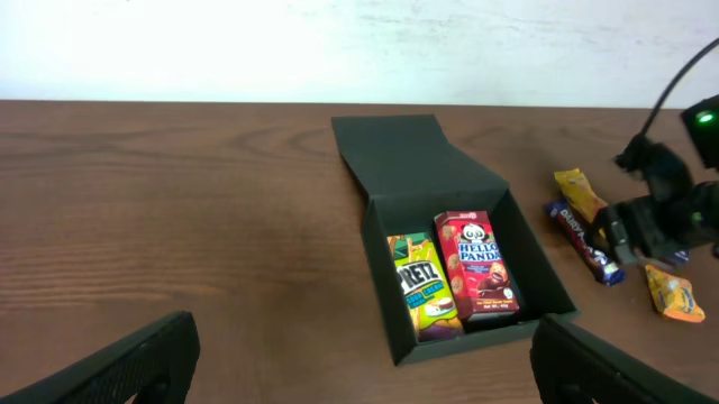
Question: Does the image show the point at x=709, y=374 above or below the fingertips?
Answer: In the image, the point at x=709, y=374 is below the fingertips.

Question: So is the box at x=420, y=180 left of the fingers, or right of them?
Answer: The side of the gripper that the box at x=420, y=180 is on is the right.

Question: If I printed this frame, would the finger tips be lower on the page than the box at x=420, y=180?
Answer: Yes.

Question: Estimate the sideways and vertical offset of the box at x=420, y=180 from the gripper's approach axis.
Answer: Aligning the claw with the box at x=420, y=180 in the gripper frame takes 0.079 m to the right and 0.118 m down.

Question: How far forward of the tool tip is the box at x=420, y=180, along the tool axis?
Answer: The along-axis distance from the fingertips to the box at x=420, y=180 works out to 0.389 m.

